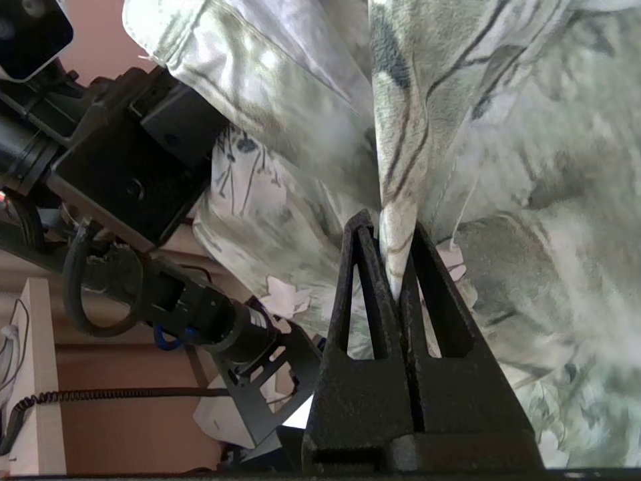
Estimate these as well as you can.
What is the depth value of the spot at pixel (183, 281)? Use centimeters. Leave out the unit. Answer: 53.1
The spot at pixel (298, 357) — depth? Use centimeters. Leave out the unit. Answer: 63.5
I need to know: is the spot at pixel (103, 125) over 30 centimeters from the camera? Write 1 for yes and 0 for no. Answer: 0
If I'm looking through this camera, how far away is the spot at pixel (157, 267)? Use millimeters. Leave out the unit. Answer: 510
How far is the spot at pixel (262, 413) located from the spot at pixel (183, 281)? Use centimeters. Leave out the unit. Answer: 23.6
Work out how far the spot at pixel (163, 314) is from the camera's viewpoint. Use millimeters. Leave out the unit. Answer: 521
